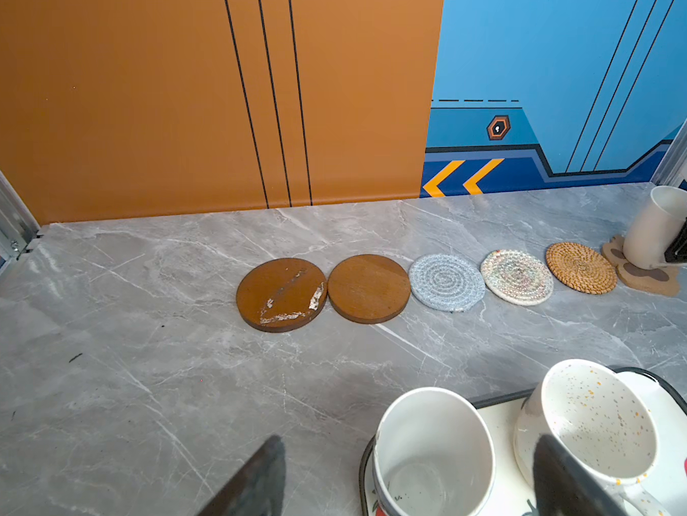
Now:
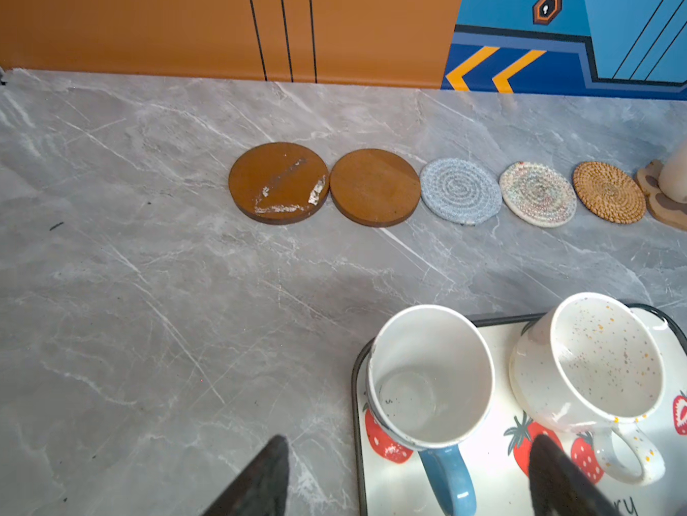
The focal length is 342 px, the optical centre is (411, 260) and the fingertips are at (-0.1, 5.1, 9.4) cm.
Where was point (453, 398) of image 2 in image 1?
[460, 483]
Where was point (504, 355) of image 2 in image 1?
[508, 435]
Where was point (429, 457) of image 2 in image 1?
out of view
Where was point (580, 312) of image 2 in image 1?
[568, 380]
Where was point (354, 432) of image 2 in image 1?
out of view
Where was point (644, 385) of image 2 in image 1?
[641, 444]
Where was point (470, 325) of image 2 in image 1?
[467, 403]
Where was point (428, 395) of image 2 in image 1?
[437, 485]
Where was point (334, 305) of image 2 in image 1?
[337, 403]
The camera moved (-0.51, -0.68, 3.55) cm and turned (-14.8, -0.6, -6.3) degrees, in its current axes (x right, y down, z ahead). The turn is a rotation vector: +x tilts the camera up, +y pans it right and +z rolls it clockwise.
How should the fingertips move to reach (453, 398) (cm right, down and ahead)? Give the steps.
Same point in image 1: (460, 483)
Lens distortion: small, but non-square pixels can throw off triangulation
Depth ≈ 26.8 cm
Right of the camera ≈ 3.3 cm
Down from the camera ≈ 10.1 cm
Offset = (right, down, depth) - fingertips = (3.3, 10.1, 26.8) - (-0.1, 5.1, 9.4) = (3.4, 5.0, 17.4) cm
Would closing now pinch that exact spot? no
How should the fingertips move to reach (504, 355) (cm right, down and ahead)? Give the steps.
Same point in image 1: (508, 435)
Lens distortion: small, but non-square pixels can throw off triangulation
Depth ≈ 33.4 cm
Right of the camera ≈ 9.1 cm
Down from the camera ≈ 8.7 cm
Offset = (right, down, depth) - fingertips = (9.1, 8.7, 33.4) - (-0.1, 5.1, 9.4) = (9.2, 3.6, 24.0) cm
Would closing now pinch that exact spot? no
